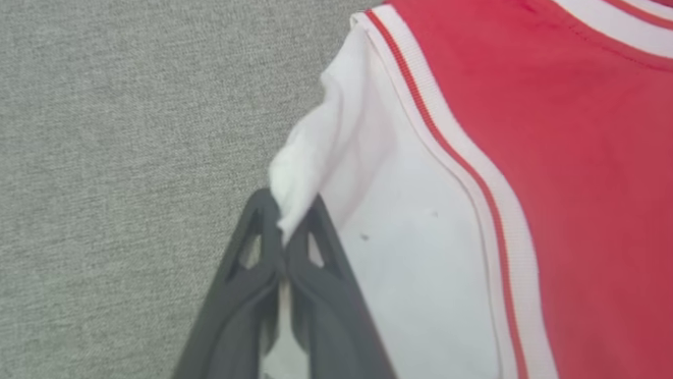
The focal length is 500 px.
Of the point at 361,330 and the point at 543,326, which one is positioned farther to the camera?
the point at 543,326

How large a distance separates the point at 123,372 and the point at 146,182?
0.215ft

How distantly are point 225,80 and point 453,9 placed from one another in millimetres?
95

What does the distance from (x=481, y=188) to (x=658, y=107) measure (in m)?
0.083

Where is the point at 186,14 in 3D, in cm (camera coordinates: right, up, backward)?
(-6.4, 7.4, -20.5)

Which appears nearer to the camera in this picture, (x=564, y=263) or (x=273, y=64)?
(x=564, y=263)

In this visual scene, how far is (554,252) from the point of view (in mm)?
173

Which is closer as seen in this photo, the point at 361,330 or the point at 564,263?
the point at 361,330

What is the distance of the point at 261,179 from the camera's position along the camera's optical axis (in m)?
0.184

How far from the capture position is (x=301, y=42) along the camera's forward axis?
0.668 feet

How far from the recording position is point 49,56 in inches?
7.67

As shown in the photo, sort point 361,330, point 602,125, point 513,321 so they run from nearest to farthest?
point 361,330
point 513,321
point 602,125

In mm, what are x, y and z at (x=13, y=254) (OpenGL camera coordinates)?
(-115, -23, -169)

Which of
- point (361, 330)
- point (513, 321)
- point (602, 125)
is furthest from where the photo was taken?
point (602, 125)

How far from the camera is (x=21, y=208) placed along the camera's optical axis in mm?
174

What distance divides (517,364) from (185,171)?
0.131m

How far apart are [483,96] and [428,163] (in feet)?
0.121

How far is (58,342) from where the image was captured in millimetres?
163

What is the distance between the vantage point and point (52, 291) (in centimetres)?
16.7

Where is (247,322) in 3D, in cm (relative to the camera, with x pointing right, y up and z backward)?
(-1.3, -1.9, -7.2)

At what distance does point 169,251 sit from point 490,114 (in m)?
0.127

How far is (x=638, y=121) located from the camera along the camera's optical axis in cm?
19.3

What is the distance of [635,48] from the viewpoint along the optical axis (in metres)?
0.199
